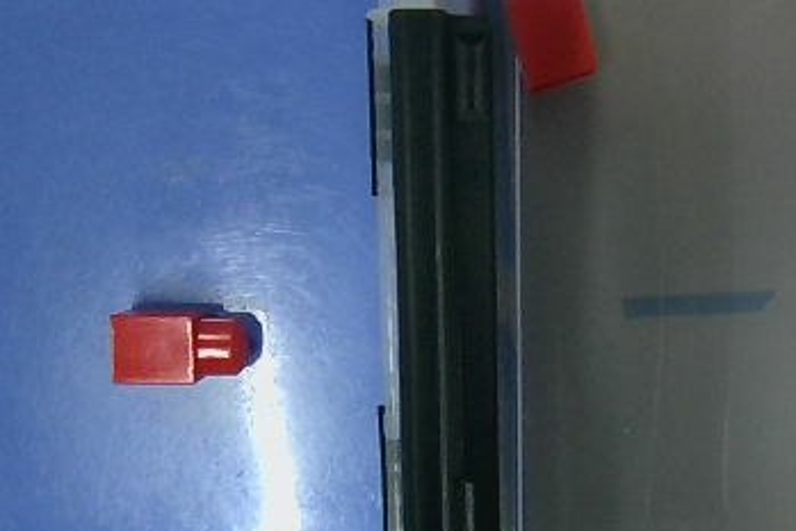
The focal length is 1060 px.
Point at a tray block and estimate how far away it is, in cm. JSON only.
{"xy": [174, 345], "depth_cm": 47.8}
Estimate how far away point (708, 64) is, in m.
0.49
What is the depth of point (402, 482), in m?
0.34
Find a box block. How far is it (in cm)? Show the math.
Position in the image: (550, 12)
Edge pixels: (508, 25), (584, 6)
Size in the image = √((584 - 508)² + (25 - 6)²) = 78 px
Actual size ≈ 3.3 cm
Distance = focal length × actual size / size in the image = 1060 × 3.3 / 78 = 44.8 cm
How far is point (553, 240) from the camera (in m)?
0.50
